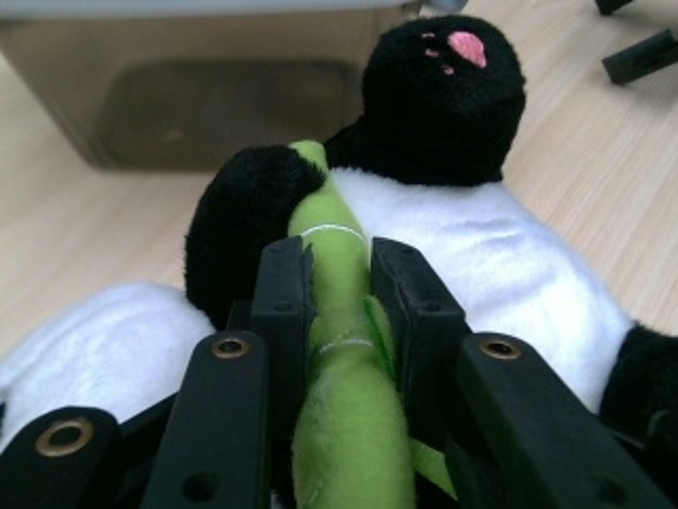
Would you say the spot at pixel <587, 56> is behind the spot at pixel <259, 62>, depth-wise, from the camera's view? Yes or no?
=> Yes.
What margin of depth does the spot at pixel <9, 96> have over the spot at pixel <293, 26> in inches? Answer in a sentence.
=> The spot at pixel <9, 96> sits 4.9 in further back.
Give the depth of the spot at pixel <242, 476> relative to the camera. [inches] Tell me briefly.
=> 1.9 in.
